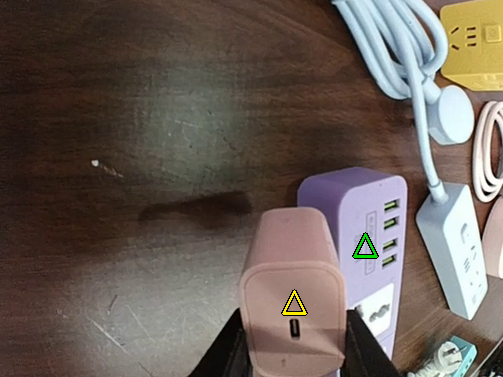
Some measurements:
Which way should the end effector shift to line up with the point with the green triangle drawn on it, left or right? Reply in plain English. To reach the point with the green triangle drawn on it, the hand has to go right.
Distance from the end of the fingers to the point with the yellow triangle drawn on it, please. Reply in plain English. The straight-line distance between the gripper tips and the point with the yellow triangle drawn on it is 0.025 meters.
